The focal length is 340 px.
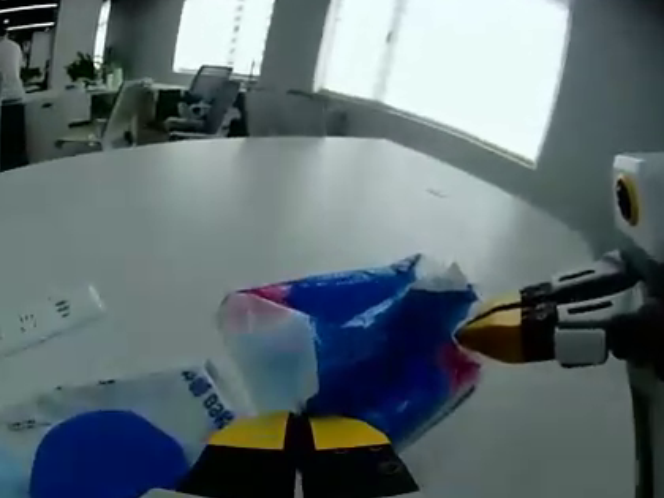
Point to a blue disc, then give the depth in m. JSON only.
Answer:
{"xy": [84, 467], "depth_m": 0.140}

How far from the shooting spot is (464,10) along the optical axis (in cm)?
158.3

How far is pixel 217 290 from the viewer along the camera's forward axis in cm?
32.9

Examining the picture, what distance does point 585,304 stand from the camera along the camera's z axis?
14.8 cm

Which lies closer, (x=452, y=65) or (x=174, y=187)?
(x=174, y=187)

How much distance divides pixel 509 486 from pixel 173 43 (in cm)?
475.0

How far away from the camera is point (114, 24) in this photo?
12.375 ft

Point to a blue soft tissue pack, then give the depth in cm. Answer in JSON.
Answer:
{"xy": [369, 335], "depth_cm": 12.5}

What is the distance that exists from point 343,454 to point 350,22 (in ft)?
8.880

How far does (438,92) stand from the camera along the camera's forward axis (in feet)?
6.244

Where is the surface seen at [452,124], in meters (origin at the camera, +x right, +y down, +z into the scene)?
(0.760, -0.777, 1.905)

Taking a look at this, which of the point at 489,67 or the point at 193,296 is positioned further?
the point at 489,67

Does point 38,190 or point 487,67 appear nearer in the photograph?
point 38,190

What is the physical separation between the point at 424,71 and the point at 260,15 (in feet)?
5.791

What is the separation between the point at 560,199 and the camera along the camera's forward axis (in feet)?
5.081

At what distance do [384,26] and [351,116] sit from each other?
73.1cm

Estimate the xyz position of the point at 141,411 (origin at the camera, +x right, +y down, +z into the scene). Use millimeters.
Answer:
(-137, 118, 194)

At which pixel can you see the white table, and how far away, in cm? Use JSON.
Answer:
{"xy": [298, 201], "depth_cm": 54.8}

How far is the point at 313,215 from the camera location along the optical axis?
1.686ft

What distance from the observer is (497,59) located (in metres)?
1.576
